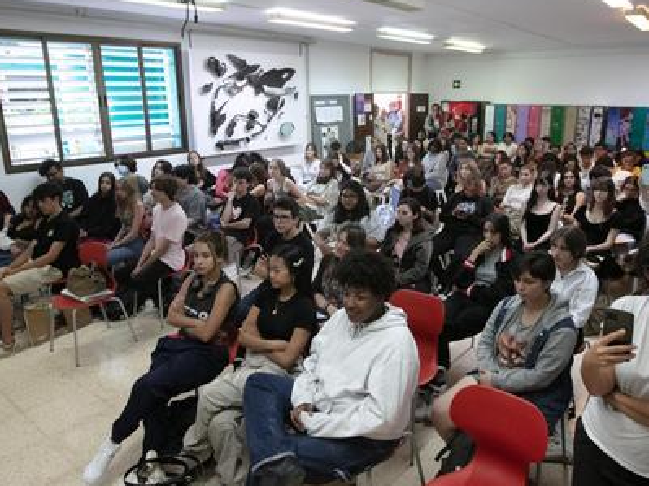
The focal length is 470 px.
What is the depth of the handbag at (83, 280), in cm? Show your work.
Edge pixels: (64, 286), (108, 286)
Actual span ~ 36.3 cm
Apparent span = 108 - 64 = 44 px
Depth = focal length * actual span / apparent span = 470 * 36.3 / 44 = 387.8 cm
